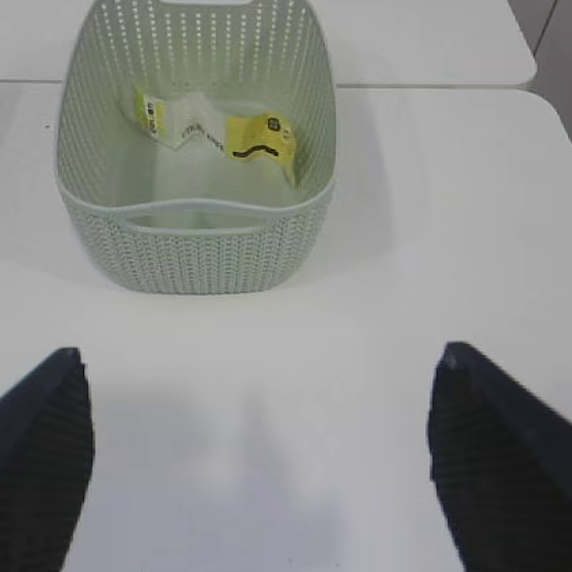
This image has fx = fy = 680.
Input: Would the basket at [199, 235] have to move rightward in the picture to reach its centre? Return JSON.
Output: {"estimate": "yes"}
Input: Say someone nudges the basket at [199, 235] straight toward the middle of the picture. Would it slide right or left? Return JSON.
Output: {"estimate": "right"}
